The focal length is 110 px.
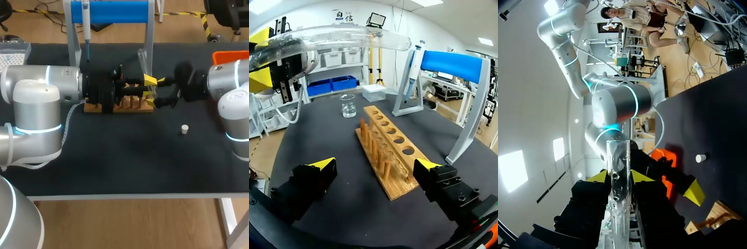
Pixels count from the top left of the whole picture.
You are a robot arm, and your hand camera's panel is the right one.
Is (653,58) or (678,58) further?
(653,58)

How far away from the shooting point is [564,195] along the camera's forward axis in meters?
2.637

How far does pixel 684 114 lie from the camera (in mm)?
358

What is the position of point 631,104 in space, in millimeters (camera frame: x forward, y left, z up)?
(279, -23, 51)

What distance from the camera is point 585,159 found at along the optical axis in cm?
513.3

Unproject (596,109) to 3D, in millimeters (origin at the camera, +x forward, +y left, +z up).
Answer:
(279, 68, 40)

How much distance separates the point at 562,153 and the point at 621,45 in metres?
4.835

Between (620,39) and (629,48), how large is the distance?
981 mm

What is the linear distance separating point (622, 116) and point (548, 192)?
2.884m

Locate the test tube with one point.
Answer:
[617, 155]

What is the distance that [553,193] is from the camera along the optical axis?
2.055 m

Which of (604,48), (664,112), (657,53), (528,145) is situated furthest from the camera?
(604,48)

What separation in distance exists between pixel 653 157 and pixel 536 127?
7.752ft

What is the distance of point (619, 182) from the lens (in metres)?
0.114

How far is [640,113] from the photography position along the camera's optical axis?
312mm

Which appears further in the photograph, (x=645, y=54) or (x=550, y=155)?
(x=645, y=54)

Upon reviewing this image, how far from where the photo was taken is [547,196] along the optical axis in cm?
175.6

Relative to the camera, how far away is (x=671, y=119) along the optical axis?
45.8 centimetres
